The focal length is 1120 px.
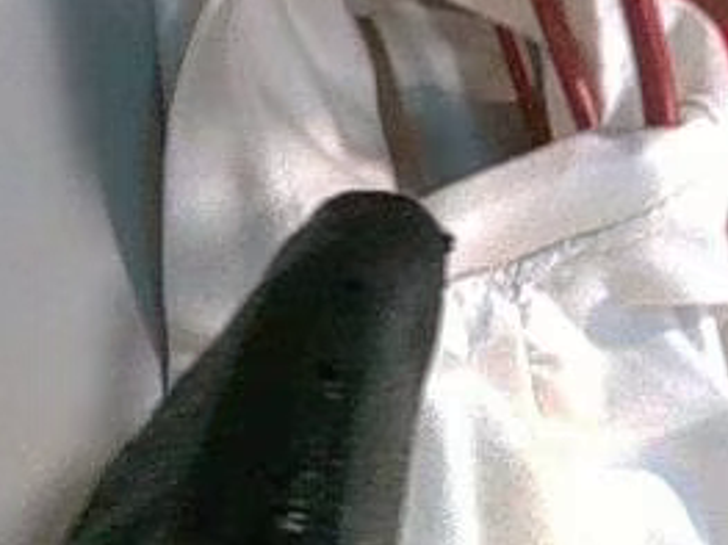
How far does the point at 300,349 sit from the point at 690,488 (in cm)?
12.9

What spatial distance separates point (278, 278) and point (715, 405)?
0.390ft

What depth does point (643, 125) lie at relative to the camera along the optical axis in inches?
6.83

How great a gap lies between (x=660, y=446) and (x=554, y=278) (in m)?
0.03

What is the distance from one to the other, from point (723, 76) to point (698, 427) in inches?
2.33

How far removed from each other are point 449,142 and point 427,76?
1.4 cm

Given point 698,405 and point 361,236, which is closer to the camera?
point 361,236

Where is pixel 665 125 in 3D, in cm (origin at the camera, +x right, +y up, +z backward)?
(4.7, 2.3, -17.1)

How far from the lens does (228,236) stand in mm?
194

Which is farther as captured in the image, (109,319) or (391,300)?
(109,319)

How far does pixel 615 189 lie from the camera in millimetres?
168

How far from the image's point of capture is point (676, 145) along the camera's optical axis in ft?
0.56

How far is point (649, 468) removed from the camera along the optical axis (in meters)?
0.18

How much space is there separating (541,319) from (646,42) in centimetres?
4.6

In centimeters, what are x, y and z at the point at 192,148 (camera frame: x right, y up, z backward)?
(-2.8, 2.1, -19.5)

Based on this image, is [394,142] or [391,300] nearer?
[391,300]

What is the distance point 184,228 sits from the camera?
196 mm

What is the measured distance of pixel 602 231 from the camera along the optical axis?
172mm

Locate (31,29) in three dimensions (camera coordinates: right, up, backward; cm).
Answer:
(-5.1, 3.9, -18.2)

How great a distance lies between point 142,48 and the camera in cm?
20.5

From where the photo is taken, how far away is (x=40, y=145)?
0.593ft
